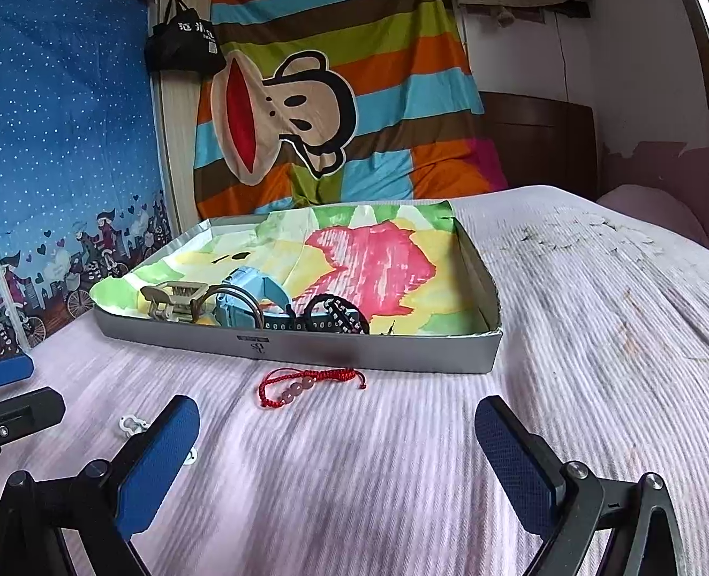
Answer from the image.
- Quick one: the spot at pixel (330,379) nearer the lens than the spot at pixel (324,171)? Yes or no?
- Yes.
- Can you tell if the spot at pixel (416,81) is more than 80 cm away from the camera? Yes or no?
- Yes.
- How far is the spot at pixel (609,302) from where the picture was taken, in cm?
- It's 22 cm away.
